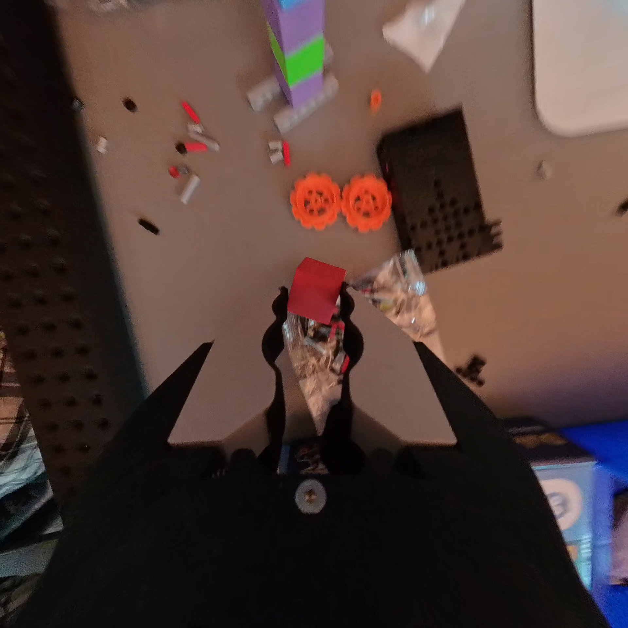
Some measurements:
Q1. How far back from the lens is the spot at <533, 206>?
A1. 21.4 centimeters or so.

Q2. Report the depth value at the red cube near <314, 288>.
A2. The depth is 13.4 centimeters.

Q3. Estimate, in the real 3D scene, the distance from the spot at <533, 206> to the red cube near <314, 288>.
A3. ~20.9 centimeters

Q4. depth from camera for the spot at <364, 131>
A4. Around 20.8 centimeters.

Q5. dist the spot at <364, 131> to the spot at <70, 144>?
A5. Approximately 22.5 centimeters.

